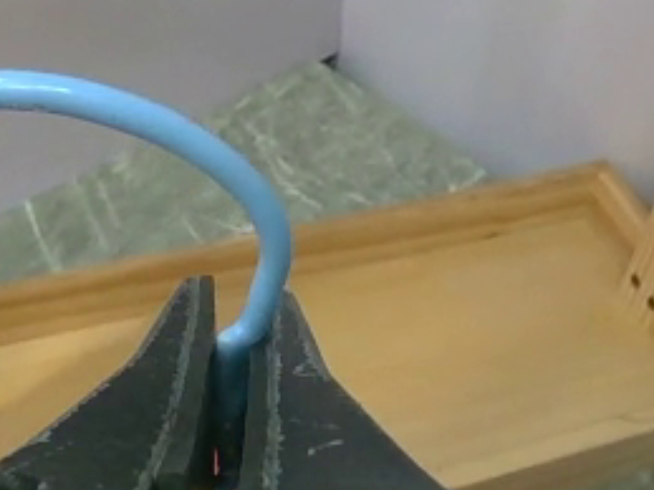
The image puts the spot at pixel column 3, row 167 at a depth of 78.4 cm.
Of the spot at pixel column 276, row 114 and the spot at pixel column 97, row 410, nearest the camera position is the spot at pixel column 97, row 410.
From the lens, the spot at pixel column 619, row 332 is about 74.3 cm away.
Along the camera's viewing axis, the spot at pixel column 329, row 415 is 9.5 cm out.
